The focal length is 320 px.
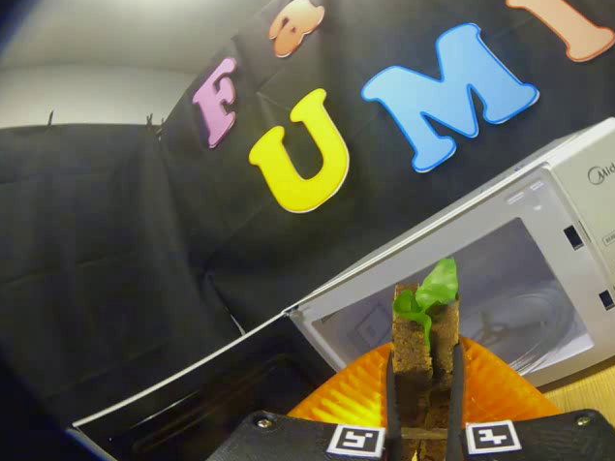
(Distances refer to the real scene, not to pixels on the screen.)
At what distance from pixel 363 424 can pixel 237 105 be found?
44.58 inches

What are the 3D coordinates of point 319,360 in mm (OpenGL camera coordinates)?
(2, -179, -359)

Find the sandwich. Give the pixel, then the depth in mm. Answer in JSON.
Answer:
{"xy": [424, 341], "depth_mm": 111}

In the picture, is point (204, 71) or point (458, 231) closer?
point (458, 231)

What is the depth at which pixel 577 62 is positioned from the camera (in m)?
0.382

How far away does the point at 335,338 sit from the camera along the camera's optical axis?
380 millimetres

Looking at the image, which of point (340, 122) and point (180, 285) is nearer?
point (340, 122)

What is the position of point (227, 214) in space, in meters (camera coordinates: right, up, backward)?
(-0.282, 0.058, -1.076)

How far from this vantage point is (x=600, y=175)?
140 mm

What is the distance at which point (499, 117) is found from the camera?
535mm

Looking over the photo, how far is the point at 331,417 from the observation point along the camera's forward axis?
0.082 metres

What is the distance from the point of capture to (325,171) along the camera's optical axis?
83.7cm

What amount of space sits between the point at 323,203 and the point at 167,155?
0.868 meters

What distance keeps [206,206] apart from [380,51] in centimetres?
81.6

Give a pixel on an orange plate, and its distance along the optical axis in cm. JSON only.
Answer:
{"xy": [494, 394], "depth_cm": 7.5}

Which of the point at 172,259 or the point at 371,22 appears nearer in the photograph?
the point at 371,22

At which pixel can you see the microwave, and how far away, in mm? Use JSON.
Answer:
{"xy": [562, 244], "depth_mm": 190}

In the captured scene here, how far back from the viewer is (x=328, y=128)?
818 mm

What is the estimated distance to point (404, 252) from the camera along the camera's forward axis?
0.897 ft

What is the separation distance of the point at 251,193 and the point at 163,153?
63.4cm
